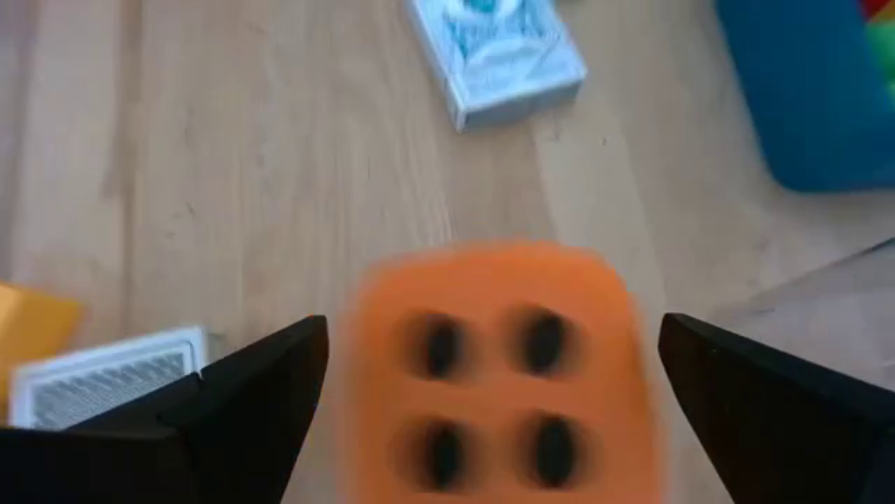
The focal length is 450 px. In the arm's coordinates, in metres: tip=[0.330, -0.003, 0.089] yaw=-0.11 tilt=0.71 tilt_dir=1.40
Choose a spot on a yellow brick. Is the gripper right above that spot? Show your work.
Yellow brick: at (38, 315)
Going straight down, the gripper lands at: (464, 368)
Error right in the image: about -0.156 m
Error up in the image: about 0.014 m
Image right, in the arm's axes = (cos(yaw), sin(yaw)) = (cos(-0.11), sin(-0.11)) = (0.994, -0.110)
Image up, in the arm's axes = (-sin(yaw), cos(yaw)) = (0.110, 0.994)
Move = error right * image right + error up * image up = -0.156 * (0.994, -0.110) + 0.014 * (0.110, 0.994) = (-0.154, 0.031) m
New position = tip + move = (0.330, -0.003) + (-0.154, 0.031) = (0.176, 0.028) m
Distance to move = sqrt((-0.154)^2 + 0.031^2) = 0.157 m
Lined up (within 0.02 m)? 0.157 >= 0.02, so no
